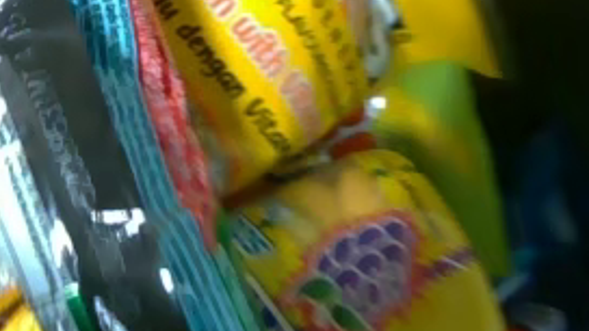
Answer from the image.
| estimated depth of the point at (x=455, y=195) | 17.0 centimeters |
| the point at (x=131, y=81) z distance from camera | 10.0 centimeters |
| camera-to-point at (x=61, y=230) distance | 9.5 centimeters |
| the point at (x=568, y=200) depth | 18.7 centimeters |
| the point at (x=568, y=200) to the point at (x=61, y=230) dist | 13.8 centimeters |
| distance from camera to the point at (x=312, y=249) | 12.8 centimeters |
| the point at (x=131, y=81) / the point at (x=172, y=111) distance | 0.8 centimeters |
